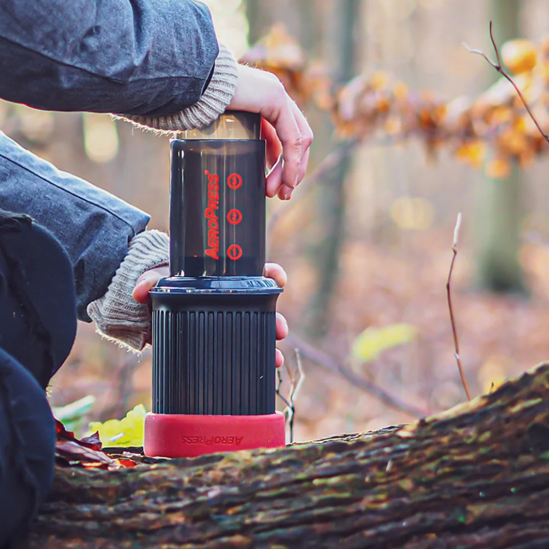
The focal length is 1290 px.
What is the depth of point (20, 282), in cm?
80.3
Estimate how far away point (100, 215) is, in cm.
96.3
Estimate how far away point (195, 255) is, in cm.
90.7
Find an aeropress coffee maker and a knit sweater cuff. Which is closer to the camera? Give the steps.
Aeropress coffee maker: at (215, 299), depth ~ 87.3 cm
Knit sweater cuff: at (120, 293), depth ~ 96.0 cm
Comparison: 87.3 < 96.0
Answer: aeropress coffee maker
